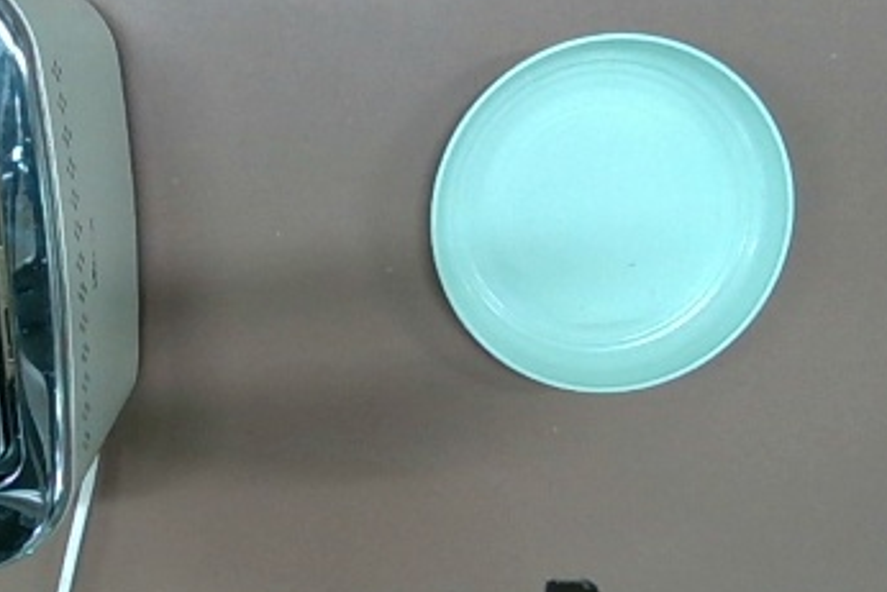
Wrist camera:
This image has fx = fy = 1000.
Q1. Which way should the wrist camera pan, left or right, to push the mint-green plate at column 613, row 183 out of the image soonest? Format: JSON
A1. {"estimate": "left"}

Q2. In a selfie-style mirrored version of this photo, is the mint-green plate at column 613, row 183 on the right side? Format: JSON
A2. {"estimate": "no"}

